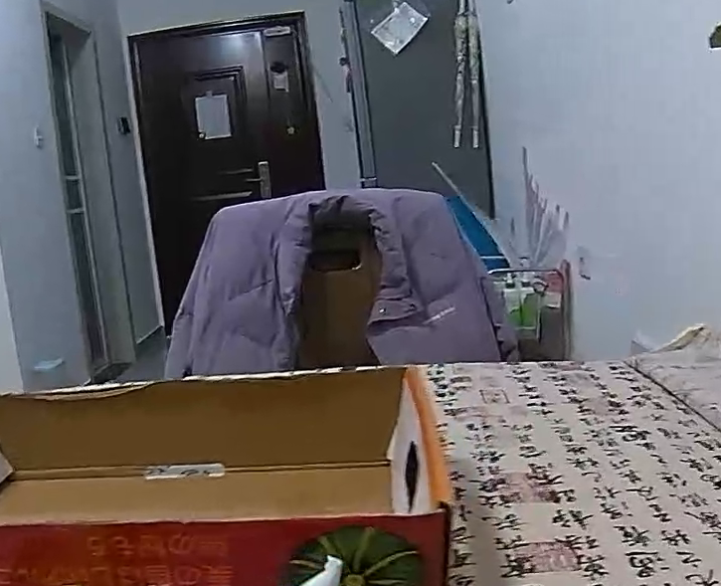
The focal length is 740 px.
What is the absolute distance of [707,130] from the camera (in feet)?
3.922

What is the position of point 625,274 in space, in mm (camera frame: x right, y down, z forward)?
(621, -71, 1672)

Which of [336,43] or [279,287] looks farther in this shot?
[336,43]

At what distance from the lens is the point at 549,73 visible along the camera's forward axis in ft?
6.962

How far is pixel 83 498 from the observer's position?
460 millimetres

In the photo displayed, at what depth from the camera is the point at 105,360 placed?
3.880 metres

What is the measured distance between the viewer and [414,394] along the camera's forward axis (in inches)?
17.11

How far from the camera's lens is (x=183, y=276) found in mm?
4900

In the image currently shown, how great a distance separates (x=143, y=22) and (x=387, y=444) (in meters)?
4.778

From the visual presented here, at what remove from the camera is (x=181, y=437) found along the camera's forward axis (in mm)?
494

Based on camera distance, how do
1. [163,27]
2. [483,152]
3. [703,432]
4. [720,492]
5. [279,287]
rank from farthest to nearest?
[163,27]
[483,152]
[279,287]
[703,432]
[720,492]

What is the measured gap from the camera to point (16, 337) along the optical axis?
275.4cm

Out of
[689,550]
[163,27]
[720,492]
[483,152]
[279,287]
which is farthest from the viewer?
[163,27]

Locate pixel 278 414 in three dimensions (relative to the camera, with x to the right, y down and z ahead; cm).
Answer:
(-5.5, 8.2, 49.2)

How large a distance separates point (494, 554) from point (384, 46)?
2.963 metres

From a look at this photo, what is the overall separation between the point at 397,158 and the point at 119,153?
209.0cm

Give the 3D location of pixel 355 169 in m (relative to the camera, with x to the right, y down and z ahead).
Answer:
(-0.013, -0.819, 4.882)

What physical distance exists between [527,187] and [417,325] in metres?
1.434

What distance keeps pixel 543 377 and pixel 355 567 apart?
1.619 ft

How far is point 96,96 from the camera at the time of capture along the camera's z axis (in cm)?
409.7

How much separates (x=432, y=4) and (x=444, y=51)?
0.706 feet

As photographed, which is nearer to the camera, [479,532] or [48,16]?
[479,532]

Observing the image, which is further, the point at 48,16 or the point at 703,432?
the point at 48,16
